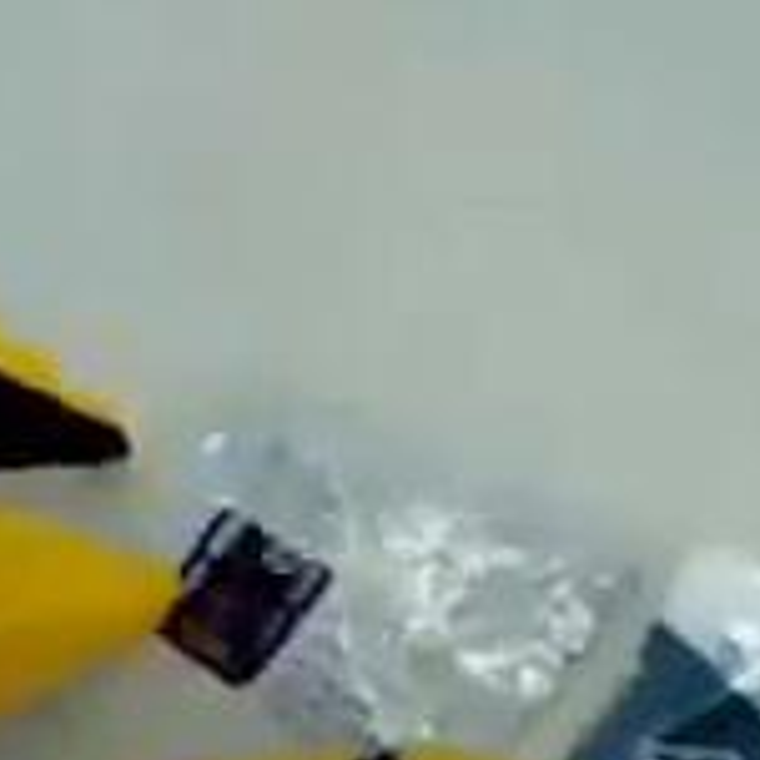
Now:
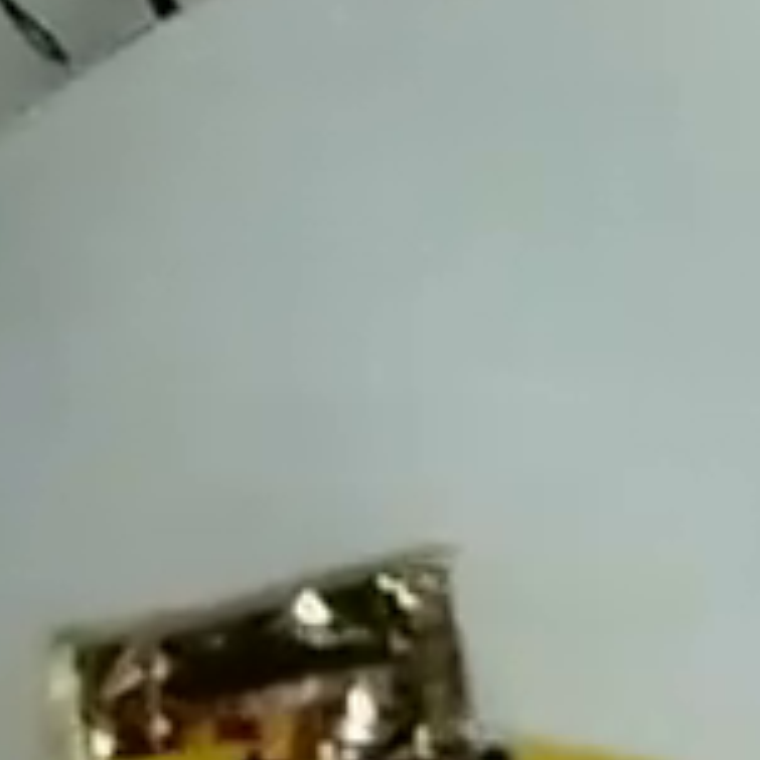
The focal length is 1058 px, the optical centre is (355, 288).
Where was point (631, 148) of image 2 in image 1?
out of view
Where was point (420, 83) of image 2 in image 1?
out of view
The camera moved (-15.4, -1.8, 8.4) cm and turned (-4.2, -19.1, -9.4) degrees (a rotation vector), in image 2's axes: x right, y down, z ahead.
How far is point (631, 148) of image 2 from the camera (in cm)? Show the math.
In image 1: out of view, so can't triangulate
Estimated depth ≈ 19.6 cm
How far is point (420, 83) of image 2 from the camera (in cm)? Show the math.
In image 1: out of view, so can't triangulate
Estimated depth ≈ 23.1 cm
